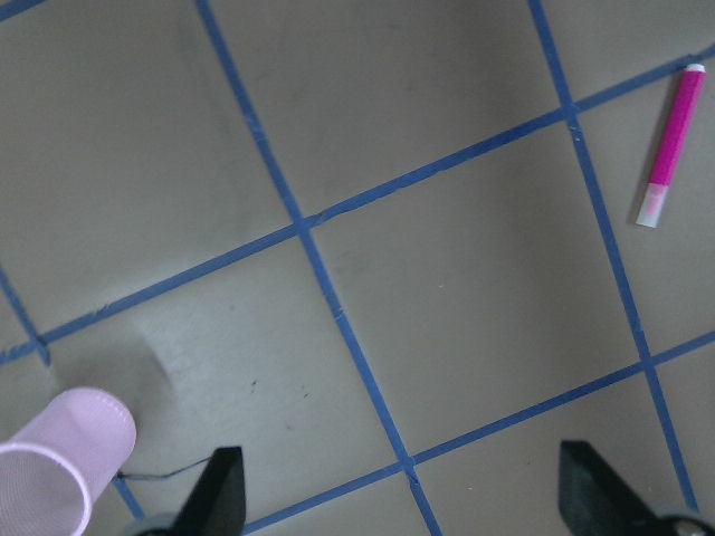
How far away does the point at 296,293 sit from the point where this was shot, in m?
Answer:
0.443 m.
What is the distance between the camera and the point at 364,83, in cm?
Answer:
41.1 cm.
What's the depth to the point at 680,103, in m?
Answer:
0.415 m.
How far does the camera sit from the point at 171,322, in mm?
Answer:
444 mm.
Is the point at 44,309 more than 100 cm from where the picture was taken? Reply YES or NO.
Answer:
NO.
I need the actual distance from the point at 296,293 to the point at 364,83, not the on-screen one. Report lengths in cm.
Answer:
18.0 cm.
